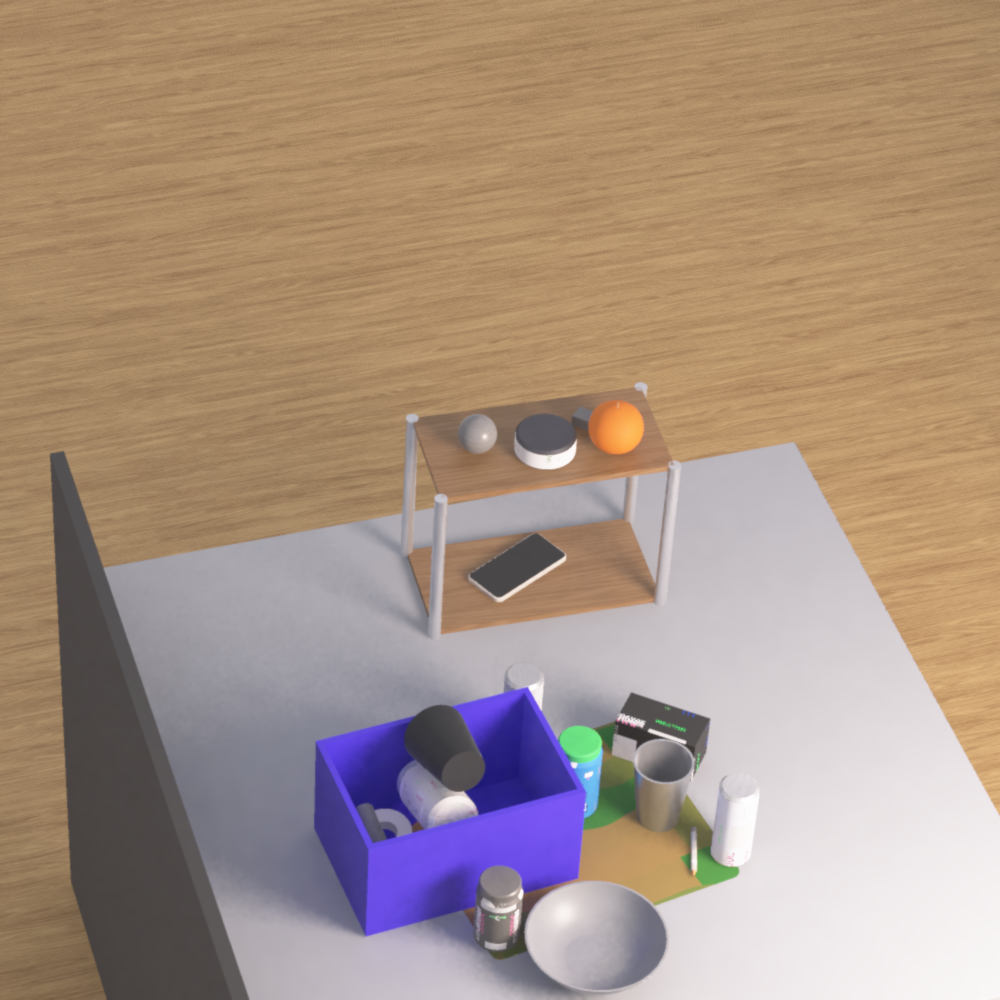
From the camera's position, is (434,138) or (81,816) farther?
(434,138)

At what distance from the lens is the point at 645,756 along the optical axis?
4925mm

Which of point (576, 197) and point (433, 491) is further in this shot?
point (576, 197)

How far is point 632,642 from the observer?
5208mm

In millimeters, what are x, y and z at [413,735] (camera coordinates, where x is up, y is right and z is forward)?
(-308, -113, 4810)

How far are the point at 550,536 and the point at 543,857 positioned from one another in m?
0.669

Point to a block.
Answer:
[581,418]

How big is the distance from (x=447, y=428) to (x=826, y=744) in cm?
68.3

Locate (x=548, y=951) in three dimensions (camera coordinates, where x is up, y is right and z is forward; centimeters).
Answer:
(-58.5, 6.3, 477.1)

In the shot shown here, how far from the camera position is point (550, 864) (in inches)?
190.39

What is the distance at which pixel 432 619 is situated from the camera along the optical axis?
5.166 m

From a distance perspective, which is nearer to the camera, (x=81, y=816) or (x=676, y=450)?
(x=81, y=816)

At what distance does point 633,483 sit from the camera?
17.461 ft

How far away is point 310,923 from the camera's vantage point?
4.803 metres

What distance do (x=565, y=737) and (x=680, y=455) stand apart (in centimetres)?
167.7

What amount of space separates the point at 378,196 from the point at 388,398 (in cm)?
57.8

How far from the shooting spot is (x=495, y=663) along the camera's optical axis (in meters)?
5.165

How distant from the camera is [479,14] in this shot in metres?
7.444
